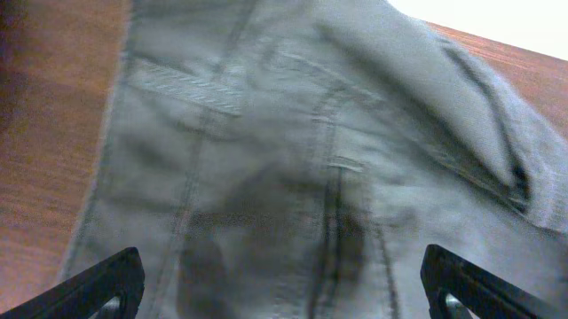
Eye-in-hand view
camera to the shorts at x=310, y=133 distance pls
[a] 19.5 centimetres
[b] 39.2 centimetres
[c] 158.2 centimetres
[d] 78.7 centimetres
[a]
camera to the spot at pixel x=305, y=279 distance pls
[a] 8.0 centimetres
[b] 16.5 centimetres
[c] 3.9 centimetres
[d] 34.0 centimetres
[b]
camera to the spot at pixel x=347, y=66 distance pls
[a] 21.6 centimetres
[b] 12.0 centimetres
[a]
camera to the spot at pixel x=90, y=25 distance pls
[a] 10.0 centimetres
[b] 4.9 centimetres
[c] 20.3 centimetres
[c]
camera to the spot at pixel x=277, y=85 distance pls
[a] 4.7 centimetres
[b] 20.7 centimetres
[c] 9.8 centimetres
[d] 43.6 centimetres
[b]
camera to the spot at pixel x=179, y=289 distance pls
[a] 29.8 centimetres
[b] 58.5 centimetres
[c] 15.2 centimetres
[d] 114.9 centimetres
[c]
